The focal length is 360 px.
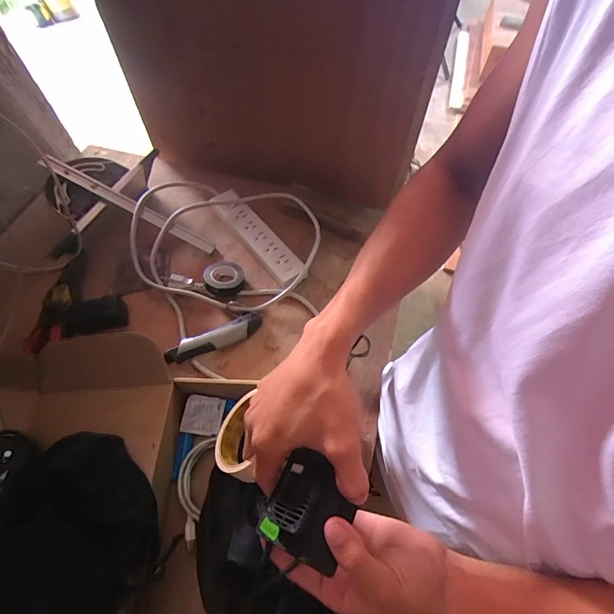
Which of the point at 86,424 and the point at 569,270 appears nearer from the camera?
the point at 569,270

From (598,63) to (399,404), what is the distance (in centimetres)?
31.8

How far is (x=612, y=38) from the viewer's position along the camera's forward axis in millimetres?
170

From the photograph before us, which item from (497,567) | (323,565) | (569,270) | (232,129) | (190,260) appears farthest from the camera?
(232,129)

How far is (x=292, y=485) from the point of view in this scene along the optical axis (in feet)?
0.973

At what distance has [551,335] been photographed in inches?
8.00

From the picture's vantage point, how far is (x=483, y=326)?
28.3 cm

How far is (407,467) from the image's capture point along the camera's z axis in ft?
1.279

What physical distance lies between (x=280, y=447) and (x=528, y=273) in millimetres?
212

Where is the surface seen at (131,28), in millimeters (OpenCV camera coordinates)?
(-246, -391, 506)

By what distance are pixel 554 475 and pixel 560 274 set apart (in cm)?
13.2

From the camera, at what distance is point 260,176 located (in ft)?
2.609

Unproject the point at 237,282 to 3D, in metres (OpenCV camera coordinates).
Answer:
(-0.112, -0.040, 0.581)

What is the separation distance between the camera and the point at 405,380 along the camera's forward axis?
0.393 metres

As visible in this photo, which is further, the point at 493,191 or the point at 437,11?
the point at 437,11

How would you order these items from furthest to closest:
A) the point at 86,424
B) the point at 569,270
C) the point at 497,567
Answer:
the point at 86,424
the point at 497,567
the point at 569,270

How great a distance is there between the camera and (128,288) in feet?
2.003

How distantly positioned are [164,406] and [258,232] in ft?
1.088

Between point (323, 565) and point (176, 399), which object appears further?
point (176, 399)

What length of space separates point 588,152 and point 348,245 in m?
0.471

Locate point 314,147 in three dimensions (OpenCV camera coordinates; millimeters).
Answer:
(16, -342, 772)

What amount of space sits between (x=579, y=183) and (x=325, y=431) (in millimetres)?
217

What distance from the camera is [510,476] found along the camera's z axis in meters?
0.275
